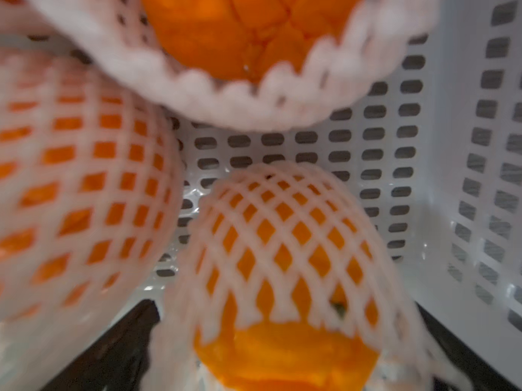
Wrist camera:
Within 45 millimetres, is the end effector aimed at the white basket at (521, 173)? no
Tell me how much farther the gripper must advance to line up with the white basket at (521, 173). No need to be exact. About 22 millimetres, forward only.
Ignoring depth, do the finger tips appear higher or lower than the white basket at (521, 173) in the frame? In the frame, the finger tips appear lower than the white basket at (521, 173).
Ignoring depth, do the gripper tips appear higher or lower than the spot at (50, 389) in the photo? In the photo, the gripper tips appear higher than the spot at (50, 389).
